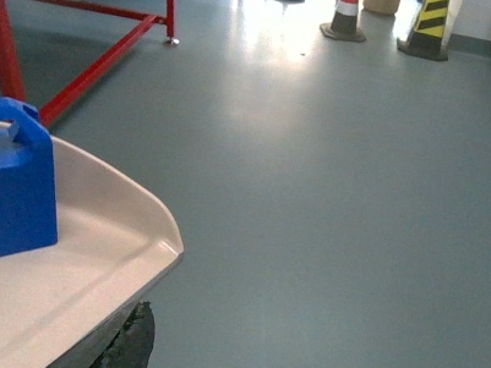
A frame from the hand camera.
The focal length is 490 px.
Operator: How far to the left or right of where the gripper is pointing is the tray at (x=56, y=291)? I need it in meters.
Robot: It's 0.157 meters left.
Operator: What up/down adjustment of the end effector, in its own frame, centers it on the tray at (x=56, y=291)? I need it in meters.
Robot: It's 0.129 meters down.
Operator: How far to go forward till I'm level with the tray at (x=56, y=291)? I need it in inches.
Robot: It's 5.2 inches.
